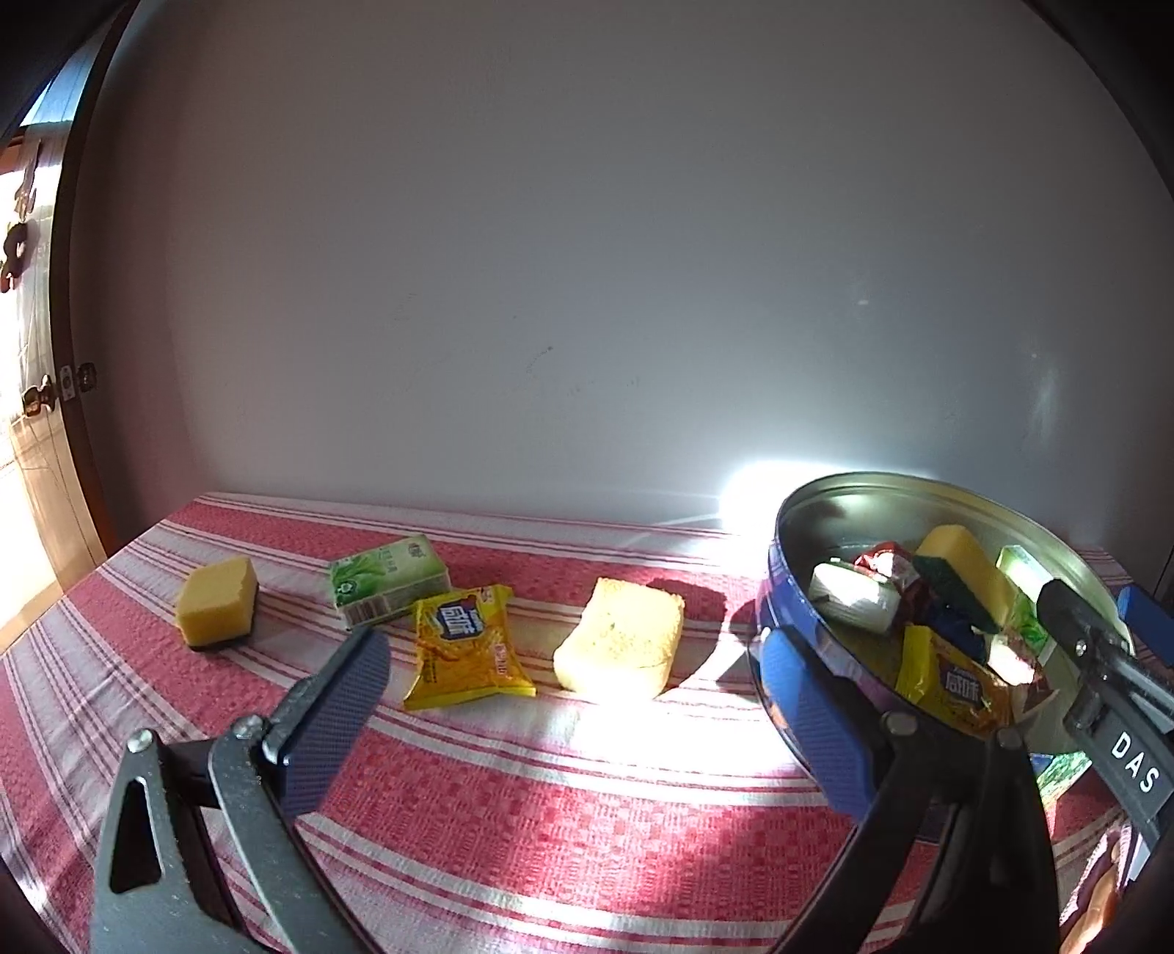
Q: Could you tell me the width of the pale sponge at pixel (621, 647) (meters)? Tell me briefly.
A: I'd estimate 0.051 meters.
Q: How far back from the lens is the pale sponge at pixel (621, 647) (meters)? Tell me briefly.
A: It's about 0.208 meters away.
Q: Distance between the green box at pixel (376, 584) and the pale sponge at pixel (621, 647) please
In meters, please. Tell me briefly.
A: Around 0.148 meters, point to point.
